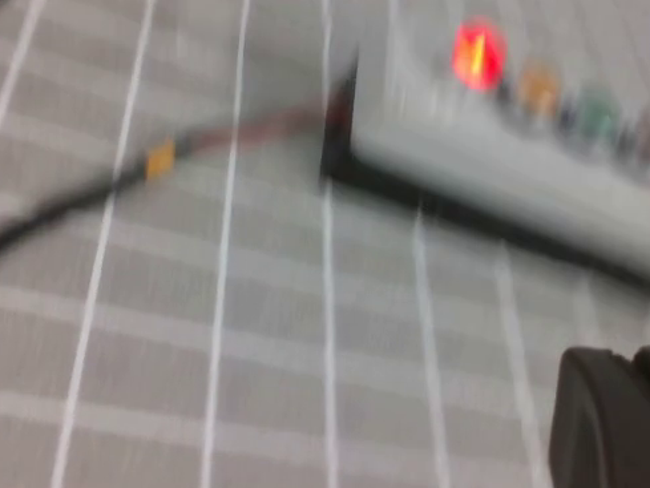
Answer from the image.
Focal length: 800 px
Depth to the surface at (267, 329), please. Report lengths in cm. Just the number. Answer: 31.8
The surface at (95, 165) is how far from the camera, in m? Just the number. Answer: 0.327
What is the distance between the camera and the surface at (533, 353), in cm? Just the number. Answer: 37.1
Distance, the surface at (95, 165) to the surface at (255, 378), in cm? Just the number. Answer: 10.9
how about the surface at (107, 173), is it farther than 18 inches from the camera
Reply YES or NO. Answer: NO
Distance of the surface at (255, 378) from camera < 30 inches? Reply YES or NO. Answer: YES
